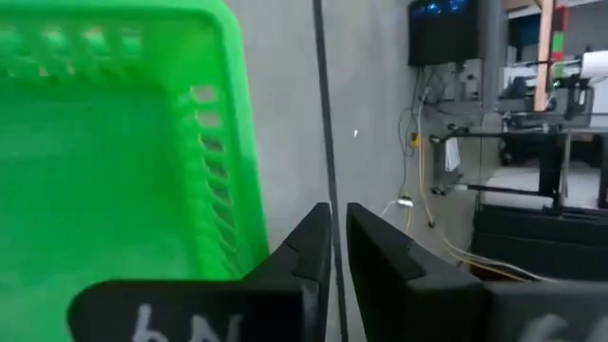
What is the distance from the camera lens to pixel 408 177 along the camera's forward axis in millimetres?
2307

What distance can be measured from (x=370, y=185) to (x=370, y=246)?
185.0cm

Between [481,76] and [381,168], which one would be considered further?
[481,76]

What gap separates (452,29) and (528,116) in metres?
1.098

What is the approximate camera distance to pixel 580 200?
2.544 m

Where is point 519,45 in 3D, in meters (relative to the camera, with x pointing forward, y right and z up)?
(2.335, 1.638, 0.968)

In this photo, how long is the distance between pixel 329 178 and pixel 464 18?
1611mm

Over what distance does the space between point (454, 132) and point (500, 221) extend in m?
1.173

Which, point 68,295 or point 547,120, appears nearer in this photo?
point 68,295

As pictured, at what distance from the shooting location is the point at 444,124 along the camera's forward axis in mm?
2868

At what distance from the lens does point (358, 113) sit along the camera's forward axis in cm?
172.7

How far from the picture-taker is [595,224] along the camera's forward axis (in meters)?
2.653

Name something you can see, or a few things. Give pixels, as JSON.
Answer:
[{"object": "green basket", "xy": [115, 162]}]

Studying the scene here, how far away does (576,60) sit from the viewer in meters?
2.238

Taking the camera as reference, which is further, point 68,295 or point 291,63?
point 291,63

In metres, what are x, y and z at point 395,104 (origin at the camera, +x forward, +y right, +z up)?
(2.074, 0.608, 0.455)

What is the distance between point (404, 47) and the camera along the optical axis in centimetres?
212.2

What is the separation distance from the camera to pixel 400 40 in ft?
6.813
